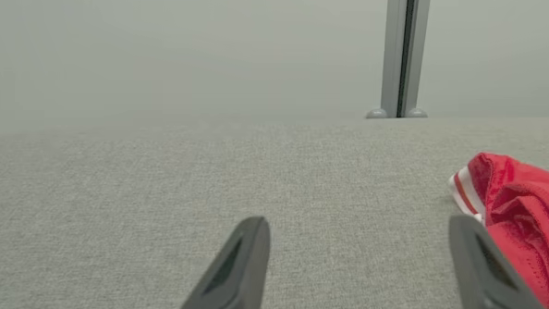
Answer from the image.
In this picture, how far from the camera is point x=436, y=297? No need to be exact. 21 cm.
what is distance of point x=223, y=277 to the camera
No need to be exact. 9 cm.
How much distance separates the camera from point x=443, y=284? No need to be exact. 22 cm.
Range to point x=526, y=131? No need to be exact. 39 cm.
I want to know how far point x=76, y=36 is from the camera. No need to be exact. 76 cm.
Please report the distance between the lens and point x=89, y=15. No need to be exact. 74 cm.
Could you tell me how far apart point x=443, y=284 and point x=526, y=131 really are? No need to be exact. 24 cm.
